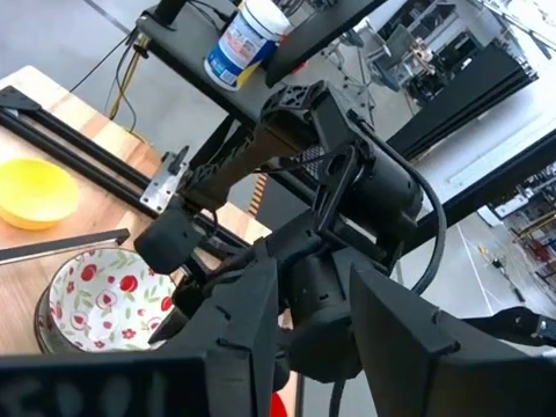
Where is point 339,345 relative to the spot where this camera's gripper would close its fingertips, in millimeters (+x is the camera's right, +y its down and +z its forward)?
(26, 65, 122)

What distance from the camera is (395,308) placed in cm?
7.5

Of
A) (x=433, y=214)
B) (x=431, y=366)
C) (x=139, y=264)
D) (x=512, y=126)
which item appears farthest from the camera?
(x=512, y=126)

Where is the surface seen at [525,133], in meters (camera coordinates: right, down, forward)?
(2.540, -0.767, 3.778)

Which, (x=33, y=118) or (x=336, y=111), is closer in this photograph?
(x=336, y=111)

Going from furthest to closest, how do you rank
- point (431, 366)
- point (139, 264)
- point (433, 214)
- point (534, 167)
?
point (433, 214) → point (534, 167) → point (139, 264) → point (431, 366)

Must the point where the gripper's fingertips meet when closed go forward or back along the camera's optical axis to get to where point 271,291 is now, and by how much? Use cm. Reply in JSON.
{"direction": "back", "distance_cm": 2.4}

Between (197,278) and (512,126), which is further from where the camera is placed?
(512,126)

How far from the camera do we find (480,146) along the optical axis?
13.288 feet

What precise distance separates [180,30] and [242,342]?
1078 millimetres

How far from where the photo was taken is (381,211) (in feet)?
0.891

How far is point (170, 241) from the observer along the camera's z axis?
0.306 meters

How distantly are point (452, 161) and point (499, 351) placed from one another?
465.3cm

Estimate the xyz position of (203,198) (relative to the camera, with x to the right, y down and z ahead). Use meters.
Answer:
(-0.134, -0.018, 0.679)

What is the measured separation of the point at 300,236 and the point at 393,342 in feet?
0.693

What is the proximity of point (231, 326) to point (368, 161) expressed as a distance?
0.719 ft

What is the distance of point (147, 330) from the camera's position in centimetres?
39.4

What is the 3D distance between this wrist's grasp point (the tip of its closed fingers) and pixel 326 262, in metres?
0.157

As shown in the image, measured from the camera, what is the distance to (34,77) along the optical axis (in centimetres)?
75.5

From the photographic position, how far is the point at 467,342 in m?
0.062

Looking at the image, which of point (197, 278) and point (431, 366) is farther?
point (197, 278)

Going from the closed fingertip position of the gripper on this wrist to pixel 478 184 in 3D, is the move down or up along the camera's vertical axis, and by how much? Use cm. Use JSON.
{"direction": "up", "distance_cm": 6.0}

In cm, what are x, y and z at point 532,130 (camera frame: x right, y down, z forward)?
(258.4, -79.4, 373.5)

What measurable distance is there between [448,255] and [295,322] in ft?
14.869

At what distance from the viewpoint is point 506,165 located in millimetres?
601

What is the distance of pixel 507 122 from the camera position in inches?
151.36

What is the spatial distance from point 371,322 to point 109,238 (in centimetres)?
44.0
